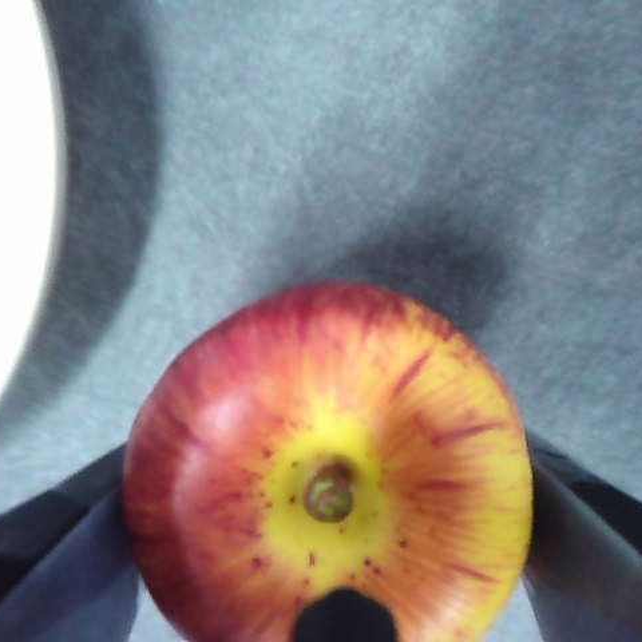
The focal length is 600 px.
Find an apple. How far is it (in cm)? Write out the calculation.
Position in the image: (329, 444)
Edge pixels: (126, 461), (528, 461)
Span in pixels = 528 - 126 = 402 px
True span ≈ 6.5 cm
Depth = focal length * true span / span in pixels = 600 * 6.5 / 402 = 9.7 cm
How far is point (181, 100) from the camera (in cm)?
14.9
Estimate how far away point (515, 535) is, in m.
0.09
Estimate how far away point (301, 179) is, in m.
0.15
